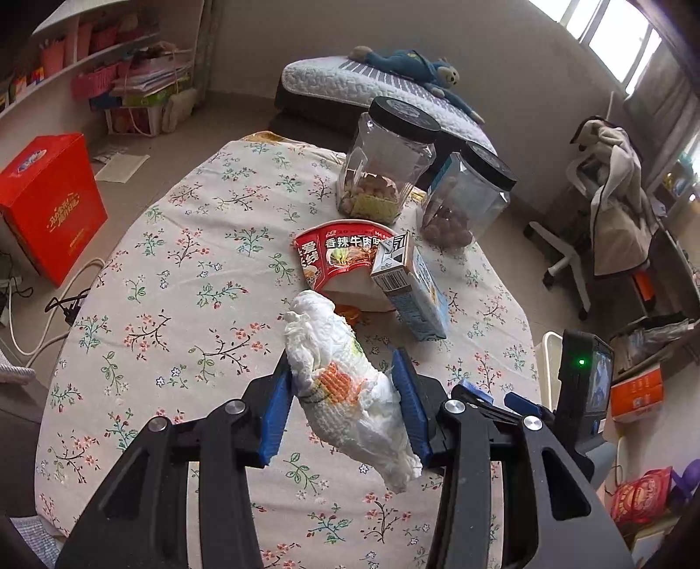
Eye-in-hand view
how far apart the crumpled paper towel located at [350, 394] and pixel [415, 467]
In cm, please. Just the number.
4.3
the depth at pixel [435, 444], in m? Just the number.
0.063
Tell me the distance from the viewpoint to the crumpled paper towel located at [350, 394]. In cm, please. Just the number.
9.6
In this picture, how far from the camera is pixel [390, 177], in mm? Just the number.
323
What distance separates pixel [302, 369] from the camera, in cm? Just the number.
10.0
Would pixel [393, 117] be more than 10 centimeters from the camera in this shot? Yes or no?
Yes
